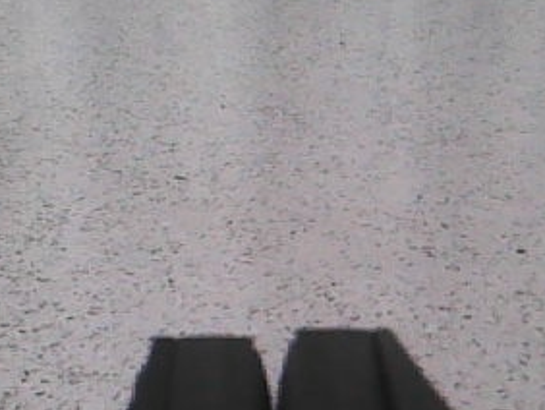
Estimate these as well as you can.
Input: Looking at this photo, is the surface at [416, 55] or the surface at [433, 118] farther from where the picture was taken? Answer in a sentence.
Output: In terms of distance to the camera, between the surface at [416, 55] and the surface at [433, 118] the larger belongs to the surface at [416, 55].
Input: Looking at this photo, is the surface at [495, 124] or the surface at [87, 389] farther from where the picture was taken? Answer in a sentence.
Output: In terms of distance to the camera, between the surface at [495, 124] and the surface at [87, 389] the larger belongs to the surface at [495, 124].
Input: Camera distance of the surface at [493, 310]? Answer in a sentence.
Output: The photo places the surface at [493, 310] at a depth of 0.292 metres.
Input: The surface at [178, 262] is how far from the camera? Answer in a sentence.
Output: The depth of the surface at [178, 262] is 0.315 metres.
